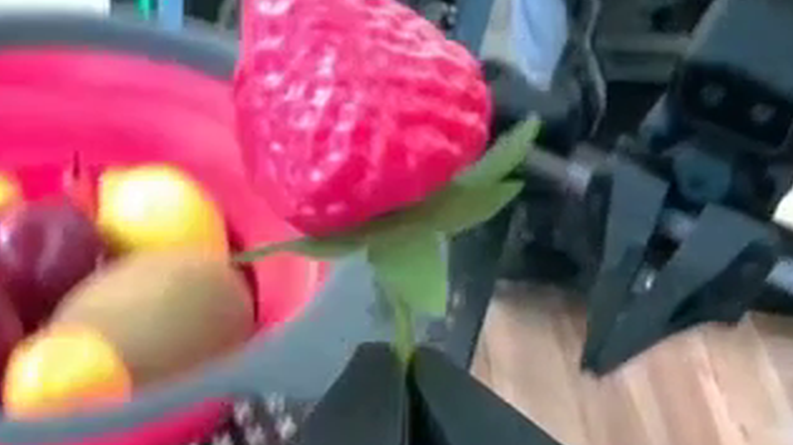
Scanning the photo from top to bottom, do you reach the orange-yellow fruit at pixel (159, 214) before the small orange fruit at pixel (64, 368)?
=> Yes.
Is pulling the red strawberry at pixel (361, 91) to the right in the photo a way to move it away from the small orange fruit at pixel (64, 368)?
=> Yes.
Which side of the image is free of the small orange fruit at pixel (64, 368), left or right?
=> Right.
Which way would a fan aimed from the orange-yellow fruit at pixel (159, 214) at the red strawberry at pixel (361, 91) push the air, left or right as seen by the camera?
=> Right.
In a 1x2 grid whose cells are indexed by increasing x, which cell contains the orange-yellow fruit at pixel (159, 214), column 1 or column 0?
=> Column 0.
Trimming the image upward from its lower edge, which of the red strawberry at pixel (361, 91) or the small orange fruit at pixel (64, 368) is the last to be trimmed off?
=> The red strawberry.
